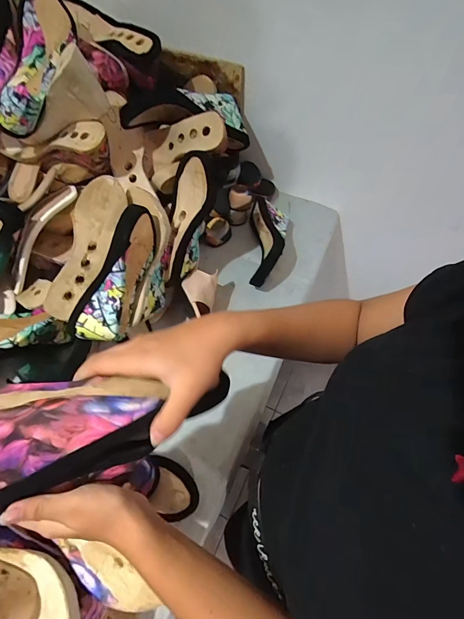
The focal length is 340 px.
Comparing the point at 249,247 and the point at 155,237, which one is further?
the point at 249,247

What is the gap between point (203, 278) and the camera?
24.01 inches

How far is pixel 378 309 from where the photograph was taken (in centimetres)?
36.3

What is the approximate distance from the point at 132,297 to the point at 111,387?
0.264m

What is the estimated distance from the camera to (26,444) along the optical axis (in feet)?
0.822

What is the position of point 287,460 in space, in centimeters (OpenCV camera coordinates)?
(6.3, 17.1, 37.8)

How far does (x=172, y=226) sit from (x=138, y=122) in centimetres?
20.4

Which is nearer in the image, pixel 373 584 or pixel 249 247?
pixel 373 584

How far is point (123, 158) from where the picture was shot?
0.652 m

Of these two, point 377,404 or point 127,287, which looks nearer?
point 377,404

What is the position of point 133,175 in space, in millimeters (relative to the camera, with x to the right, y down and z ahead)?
(-182, -248, 620)

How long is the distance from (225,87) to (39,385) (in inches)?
26.78

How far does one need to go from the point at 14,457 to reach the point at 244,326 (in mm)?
204

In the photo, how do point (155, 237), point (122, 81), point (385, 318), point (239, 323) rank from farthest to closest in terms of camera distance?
point (122, 81)
point (155, 237)
point (385, 318)
point (239, 323)

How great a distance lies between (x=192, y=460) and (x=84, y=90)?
58.6cm

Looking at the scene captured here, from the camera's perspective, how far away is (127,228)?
1.635 feet

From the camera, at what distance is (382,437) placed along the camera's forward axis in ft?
1.127

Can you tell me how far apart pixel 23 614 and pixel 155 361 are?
0.302 m

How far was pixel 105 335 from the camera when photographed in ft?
1.673

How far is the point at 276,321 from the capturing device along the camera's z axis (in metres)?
0.329

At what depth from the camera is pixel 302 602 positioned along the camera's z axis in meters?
0.290

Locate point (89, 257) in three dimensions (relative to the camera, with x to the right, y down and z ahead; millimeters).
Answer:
(-236, -87, 555)

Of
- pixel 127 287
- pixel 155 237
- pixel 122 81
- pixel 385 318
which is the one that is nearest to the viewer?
pixel 385 318
